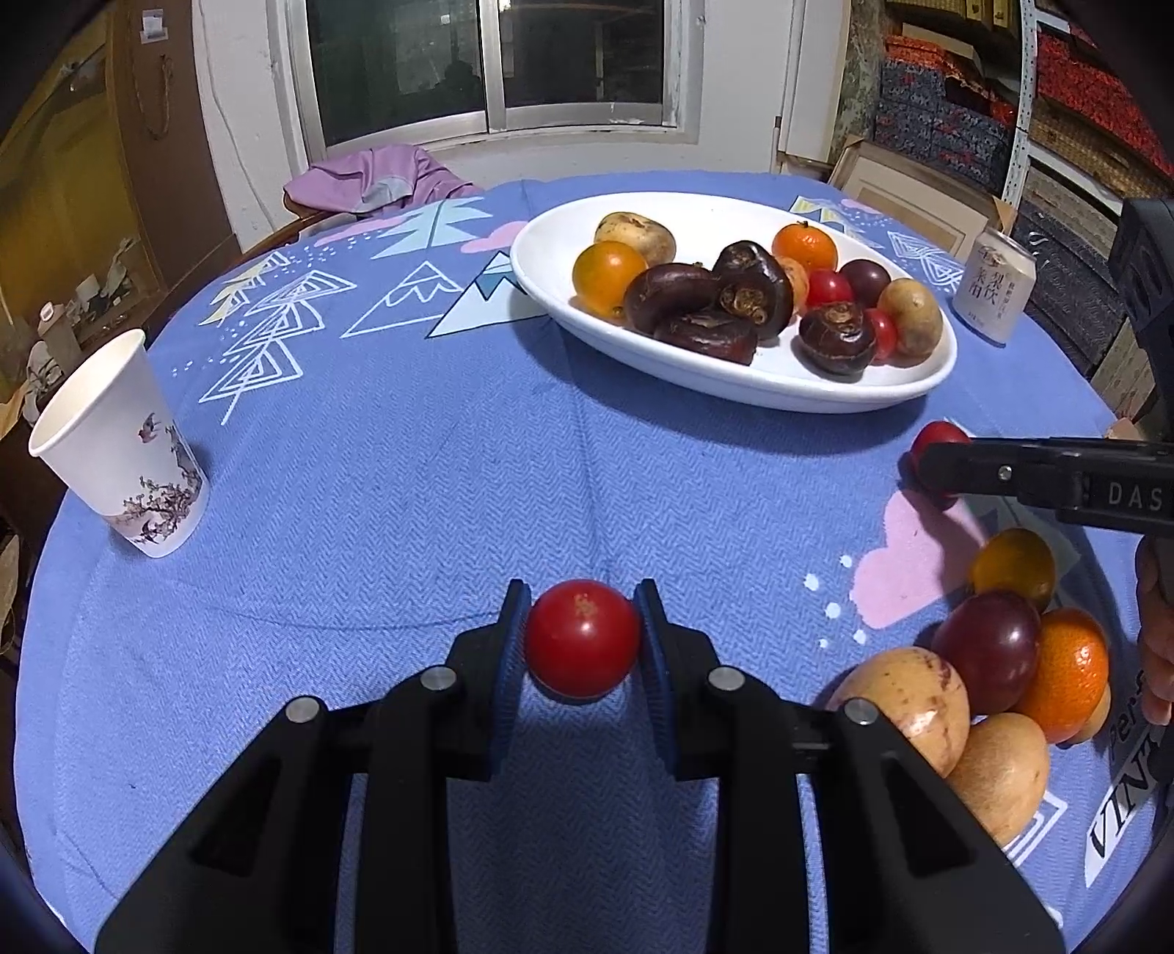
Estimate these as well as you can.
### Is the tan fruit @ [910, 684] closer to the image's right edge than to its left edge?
yes

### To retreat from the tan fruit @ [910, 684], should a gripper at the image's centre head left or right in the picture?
left

